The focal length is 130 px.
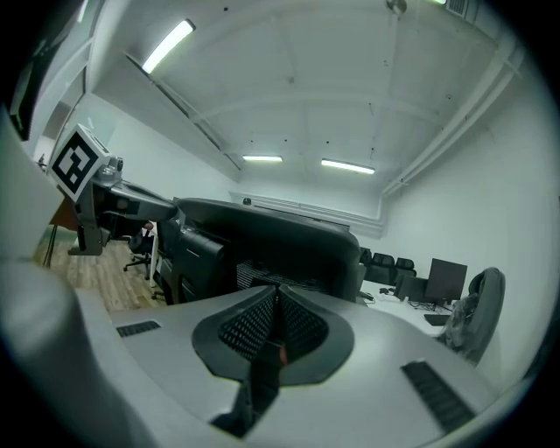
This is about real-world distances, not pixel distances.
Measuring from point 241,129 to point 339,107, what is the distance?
8.364 ft

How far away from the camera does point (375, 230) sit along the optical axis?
3548 millimetres

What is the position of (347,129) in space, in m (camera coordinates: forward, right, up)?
(2.248, 1.378, 1.933)

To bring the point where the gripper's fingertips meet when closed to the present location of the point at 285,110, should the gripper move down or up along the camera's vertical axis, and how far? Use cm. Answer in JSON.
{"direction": "up", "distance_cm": 235.3}

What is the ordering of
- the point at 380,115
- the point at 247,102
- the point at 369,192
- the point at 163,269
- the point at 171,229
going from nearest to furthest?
the point at 163,269, the point at 171,229, the point at 380,115, the point at 247,102, the point at 369,192

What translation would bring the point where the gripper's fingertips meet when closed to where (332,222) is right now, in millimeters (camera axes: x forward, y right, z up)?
(3849, 1609, 36)

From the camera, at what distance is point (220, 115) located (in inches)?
105.31

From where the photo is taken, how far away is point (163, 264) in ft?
0.816

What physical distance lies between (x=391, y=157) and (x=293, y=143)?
252.4 centimetres

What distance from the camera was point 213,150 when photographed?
3.747 meters

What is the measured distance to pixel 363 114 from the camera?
176.9 cm

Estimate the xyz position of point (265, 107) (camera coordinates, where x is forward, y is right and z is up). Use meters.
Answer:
(2.260, -0.331, 2.416)

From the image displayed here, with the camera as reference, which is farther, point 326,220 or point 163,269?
point 326,220

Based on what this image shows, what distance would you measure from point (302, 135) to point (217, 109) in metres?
2.117

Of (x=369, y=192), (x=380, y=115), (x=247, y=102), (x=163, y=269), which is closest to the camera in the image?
(x=163, y=269)

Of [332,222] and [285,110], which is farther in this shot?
[332,222]

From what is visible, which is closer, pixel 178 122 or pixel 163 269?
pixel 163 269

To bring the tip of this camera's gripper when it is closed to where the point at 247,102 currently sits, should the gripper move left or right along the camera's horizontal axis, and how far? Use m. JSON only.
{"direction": "left", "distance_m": 0.679}

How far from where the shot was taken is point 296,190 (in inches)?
167.16

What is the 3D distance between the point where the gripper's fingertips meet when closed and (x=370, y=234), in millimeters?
4460

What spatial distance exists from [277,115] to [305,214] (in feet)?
9.295

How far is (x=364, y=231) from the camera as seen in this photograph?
12.080 feet

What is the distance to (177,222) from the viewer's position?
0.893m

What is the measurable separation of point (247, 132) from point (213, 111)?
1.049 metres

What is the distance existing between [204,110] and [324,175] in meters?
3.860

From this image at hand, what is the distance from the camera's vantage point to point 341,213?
3.716 m

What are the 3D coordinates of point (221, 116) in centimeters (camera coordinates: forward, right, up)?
(269.5, -152.2, 269.7)
